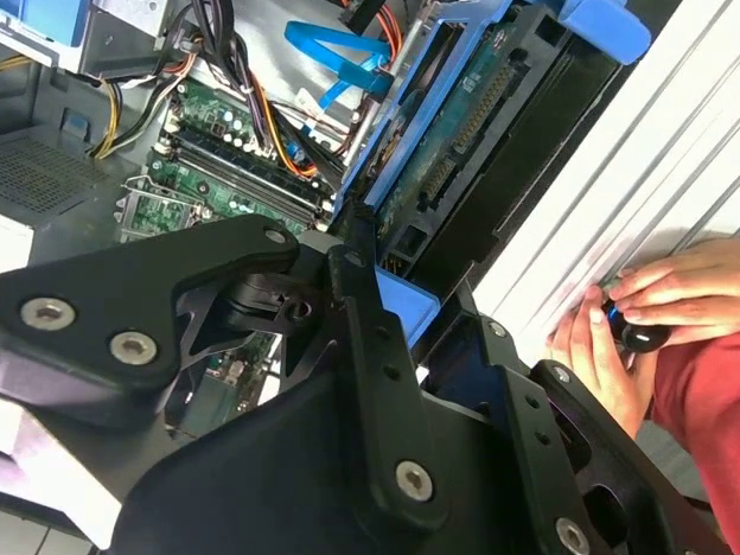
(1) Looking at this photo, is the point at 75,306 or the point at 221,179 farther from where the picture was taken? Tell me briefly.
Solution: I think the point at 221,179.
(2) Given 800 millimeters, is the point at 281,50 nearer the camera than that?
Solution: yes
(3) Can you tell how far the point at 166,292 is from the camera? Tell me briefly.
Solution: The camera is 78 millimeters from the point at 166,292.
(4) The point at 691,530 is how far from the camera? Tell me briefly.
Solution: About 84 millimeters from the camera.
